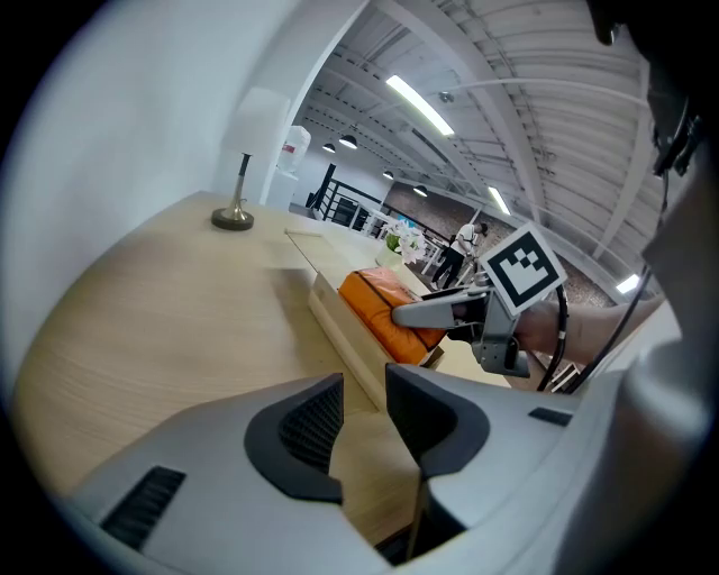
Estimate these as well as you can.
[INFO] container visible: yes
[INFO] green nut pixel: no green nut in view
